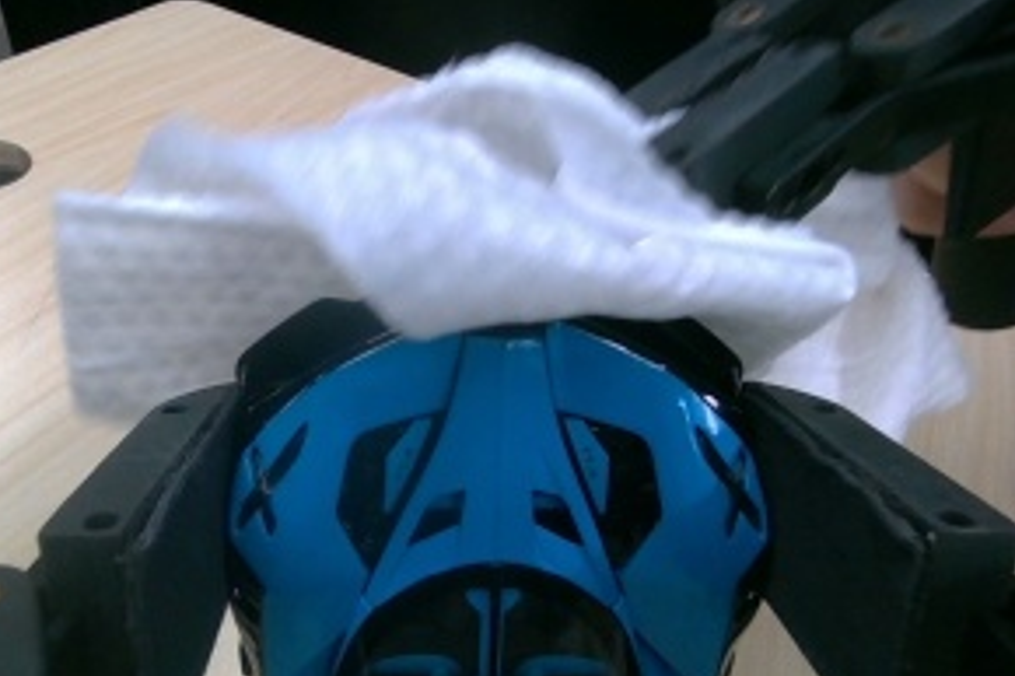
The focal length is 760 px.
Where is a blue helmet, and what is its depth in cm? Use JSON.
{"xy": [495, 530], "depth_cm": 8.0}
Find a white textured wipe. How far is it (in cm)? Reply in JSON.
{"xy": [481, 204], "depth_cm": 8.7}
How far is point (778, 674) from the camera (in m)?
0.25
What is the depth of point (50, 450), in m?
0.27
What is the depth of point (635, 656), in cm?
8.1
